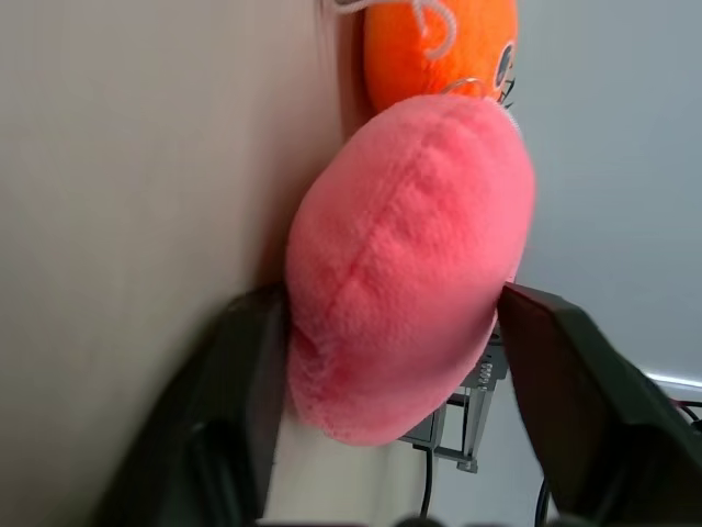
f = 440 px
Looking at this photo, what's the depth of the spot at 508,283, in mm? 96 millimetres
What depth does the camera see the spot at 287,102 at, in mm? 99 millimetres
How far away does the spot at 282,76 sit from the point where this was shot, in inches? 3.7 inches
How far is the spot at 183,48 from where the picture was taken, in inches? 2.7 inches
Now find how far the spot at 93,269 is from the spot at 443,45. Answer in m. 0.109 metres
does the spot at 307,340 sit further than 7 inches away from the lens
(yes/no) No
